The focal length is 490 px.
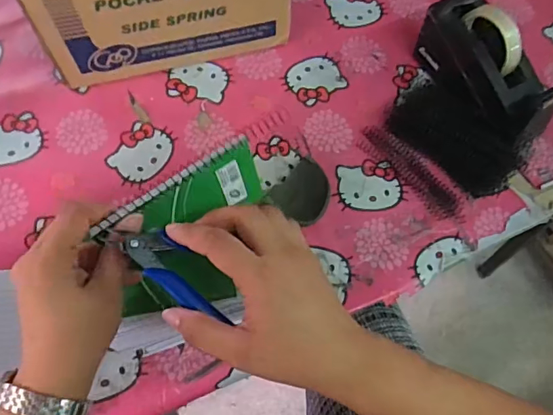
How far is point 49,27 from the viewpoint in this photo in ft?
1.912

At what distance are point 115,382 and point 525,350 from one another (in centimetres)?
106.0

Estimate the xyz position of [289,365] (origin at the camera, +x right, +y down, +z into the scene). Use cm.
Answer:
(0.9, 9.8, 30.4)

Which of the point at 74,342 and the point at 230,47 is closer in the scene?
the point at 74,342

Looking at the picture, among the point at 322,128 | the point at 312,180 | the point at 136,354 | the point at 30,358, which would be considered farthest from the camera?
the point at 322,128

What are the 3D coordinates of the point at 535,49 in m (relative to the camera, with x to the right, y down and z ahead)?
(0.378, -0.230, 0.701)

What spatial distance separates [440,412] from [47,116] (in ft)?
1.942

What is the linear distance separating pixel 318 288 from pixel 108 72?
496 mm

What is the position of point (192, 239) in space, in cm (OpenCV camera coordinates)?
(-5.4, 2.1, 32.2)

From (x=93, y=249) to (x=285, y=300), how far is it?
144 millimetres

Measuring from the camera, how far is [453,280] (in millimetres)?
1240

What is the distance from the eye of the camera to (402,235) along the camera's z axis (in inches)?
23.21

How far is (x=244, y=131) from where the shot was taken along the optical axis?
0.653 m

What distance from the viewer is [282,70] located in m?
0.694

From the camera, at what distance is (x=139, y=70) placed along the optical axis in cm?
69.1

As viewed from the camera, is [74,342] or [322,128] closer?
[74,342]

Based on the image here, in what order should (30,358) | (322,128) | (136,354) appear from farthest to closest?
(322,128)
(136,354)
(30,358)

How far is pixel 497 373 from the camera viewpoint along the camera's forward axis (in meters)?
1.203

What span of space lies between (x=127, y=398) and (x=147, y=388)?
2.1 cm

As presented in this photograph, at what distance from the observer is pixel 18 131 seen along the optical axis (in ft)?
2.164

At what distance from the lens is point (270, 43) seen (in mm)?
700

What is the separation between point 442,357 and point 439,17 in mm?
894

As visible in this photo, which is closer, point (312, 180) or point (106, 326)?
point (106, 326)
